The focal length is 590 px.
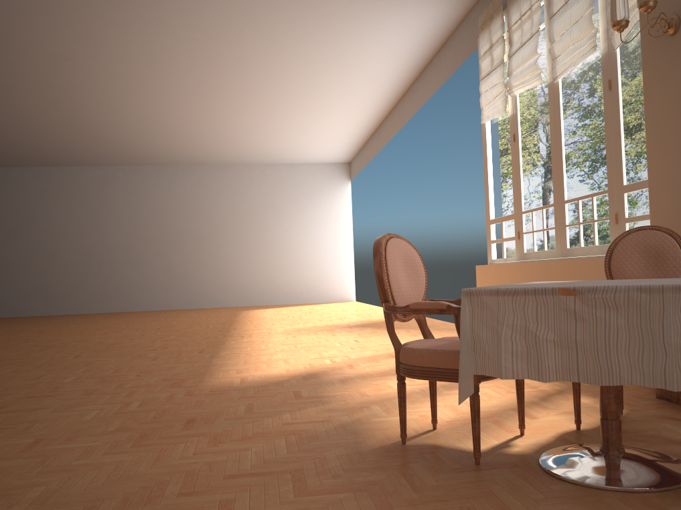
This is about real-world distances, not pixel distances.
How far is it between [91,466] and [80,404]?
1.42 m

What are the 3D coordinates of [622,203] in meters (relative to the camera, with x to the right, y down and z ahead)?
(2.05, -0.37, 4.33)

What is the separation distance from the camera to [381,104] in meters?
11.4

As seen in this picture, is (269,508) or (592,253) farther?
(592,253)

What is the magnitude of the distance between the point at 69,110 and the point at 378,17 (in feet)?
21.3

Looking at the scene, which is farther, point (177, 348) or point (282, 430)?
point (177, 348)

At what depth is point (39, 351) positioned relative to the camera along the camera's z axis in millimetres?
6985

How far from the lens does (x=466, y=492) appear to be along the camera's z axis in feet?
6.49

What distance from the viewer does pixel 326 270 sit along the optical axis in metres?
16.9

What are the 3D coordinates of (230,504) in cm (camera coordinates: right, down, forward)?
(-37, 82, 195)

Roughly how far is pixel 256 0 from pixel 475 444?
6181 millimetres

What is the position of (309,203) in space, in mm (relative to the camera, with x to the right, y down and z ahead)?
(-878, -1459, 16946)

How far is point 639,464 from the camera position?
205cm

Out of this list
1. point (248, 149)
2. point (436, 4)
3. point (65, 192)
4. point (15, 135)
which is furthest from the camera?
point (65, 192)

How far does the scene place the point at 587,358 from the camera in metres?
1.85

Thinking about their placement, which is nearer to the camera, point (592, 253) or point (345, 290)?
point (592, 253)

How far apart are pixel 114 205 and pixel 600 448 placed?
52.1 feet

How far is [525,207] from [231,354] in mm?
3279

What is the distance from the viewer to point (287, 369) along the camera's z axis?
4.79 m

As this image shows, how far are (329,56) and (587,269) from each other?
5660 mm

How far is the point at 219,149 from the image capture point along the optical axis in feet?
48.5

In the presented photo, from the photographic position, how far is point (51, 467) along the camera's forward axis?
95.9 inches

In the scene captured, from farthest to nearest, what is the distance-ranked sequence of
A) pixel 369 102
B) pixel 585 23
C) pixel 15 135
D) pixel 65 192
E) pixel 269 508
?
pixel 65 192
pixel 15 135
pixel 369 102
pixel 585 23
pixel 269 508
